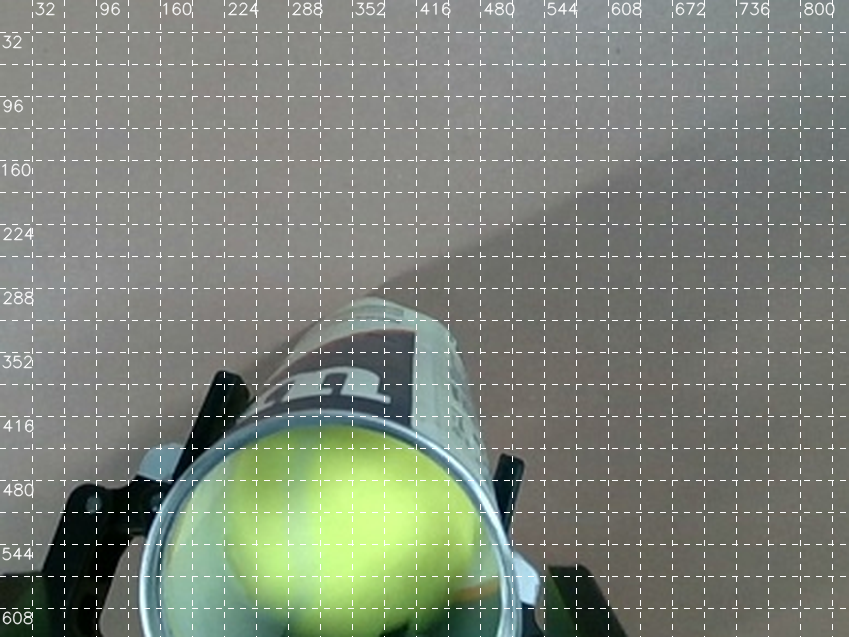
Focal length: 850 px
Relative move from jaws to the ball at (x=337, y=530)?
Right 0.7 centimetres, up 0.1 centimetres, forward 2.3 centimetres
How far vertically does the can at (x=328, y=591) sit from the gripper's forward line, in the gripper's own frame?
Down 1.4 centimetres
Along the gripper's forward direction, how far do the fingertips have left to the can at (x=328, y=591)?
2.3 centimetres
